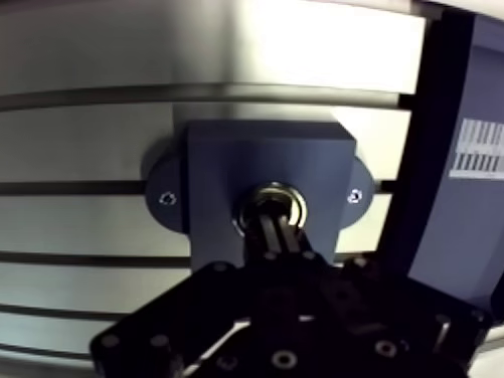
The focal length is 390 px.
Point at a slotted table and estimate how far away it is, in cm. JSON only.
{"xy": [30, 121], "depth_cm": 17.9}
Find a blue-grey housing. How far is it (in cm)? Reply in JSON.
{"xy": [211, 171], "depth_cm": 16.6}
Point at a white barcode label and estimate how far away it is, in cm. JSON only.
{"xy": [483, 149], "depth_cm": 17.9}
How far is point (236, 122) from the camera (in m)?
0.174
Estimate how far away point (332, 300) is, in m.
0.104
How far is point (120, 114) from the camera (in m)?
0.178
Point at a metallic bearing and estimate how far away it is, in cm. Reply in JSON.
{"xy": [294, 198], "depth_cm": 17.0}
